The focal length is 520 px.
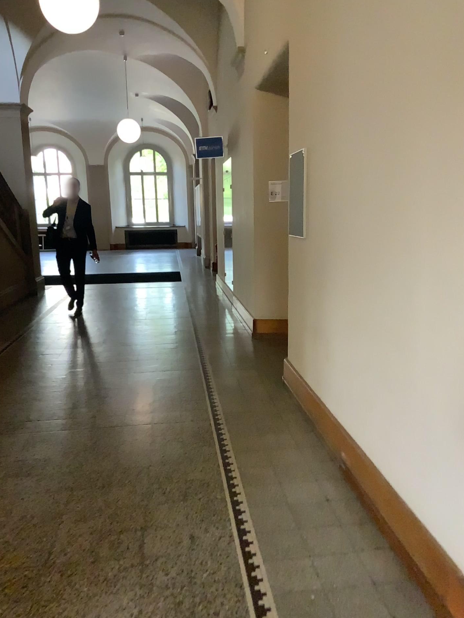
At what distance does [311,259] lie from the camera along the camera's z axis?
348 centimetres

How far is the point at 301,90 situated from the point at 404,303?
82.3 inches

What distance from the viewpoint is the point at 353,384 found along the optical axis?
2799mm

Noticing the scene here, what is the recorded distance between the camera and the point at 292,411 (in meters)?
3.78

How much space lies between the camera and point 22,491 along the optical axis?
2.72 meters

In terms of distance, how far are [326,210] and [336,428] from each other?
130 cm

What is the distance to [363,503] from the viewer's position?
2.53 meters

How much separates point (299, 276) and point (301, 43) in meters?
1.58

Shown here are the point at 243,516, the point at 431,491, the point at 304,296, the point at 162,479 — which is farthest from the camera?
the point at 304,296

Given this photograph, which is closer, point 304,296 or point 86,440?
point 86,440

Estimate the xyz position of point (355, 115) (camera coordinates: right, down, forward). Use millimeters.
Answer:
(610, -957, 2552)

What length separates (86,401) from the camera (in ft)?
13.1

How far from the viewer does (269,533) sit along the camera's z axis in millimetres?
2342

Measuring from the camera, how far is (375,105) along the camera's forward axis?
231 centimetres

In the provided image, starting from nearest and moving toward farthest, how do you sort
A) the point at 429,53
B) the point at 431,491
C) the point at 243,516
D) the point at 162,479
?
the point at 429,53, the point at 431,491, the point at 243,516, the point at 162,479

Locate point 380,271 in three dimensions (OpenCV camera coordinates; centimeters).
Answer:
(67, -17, 236)

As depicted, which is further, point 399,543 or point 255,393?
point 255,393

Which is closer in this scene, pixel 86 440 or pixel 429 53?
pixel 429 53

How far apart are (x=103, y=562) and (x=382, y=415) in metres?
1.37

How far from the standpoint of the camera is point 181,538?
2313 millimetres

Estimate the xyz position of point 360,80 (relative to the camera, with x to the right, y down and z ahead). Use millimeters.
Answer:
(611, -1085, 2460)

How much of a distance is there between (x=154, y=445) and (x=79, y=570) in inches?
45.1

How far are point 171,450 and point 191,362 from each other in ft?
6.06
